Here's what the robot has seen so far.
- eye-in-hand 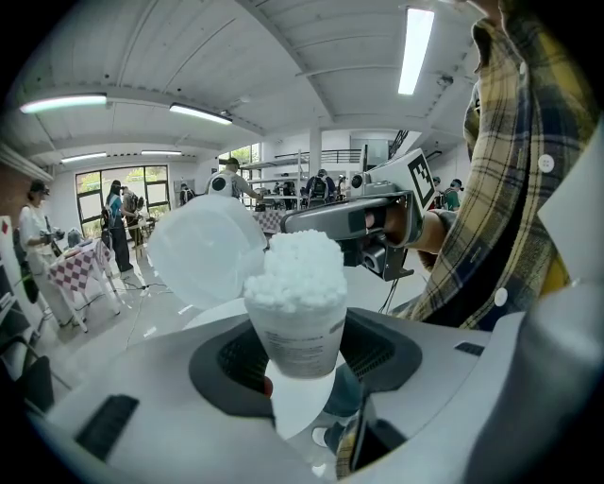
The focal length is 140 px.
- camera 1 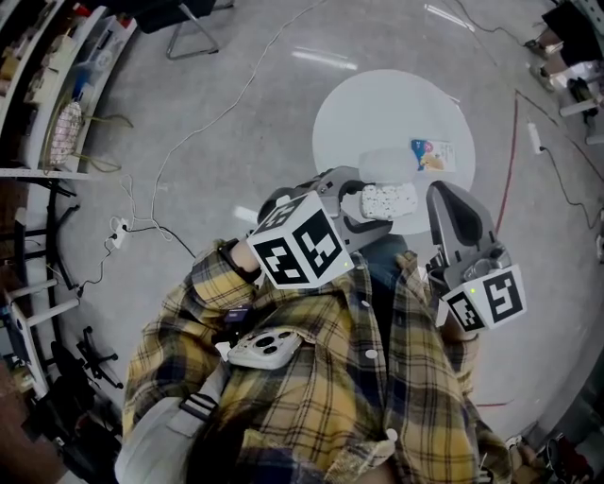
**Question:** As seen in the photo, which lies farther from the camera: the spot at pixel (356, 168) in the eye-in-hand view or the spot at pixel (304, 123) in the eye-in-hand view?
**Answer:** Looks like the spot at pixel (356, 168) in the eye-in-hand view.

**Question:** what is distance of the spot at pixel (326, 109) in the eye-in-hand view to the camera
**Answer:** That's 2.06m.

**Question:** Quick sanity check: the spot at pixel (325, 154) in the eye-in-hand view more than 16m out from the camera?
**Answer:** Nope

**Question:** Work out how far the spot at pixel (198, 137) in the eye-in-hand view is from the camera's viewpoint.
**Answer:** It's 2.96m away.

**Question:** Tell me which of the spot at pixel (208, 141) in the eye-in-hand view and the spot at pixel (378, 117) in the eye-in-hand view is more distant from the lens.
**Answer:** The spot at pixel (208, 141) in the eye-in-hand view is farther.

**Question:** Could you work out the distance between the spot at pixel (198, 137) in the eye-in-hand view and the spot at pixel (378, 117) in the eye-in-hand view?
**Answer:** Just about 4.61m.

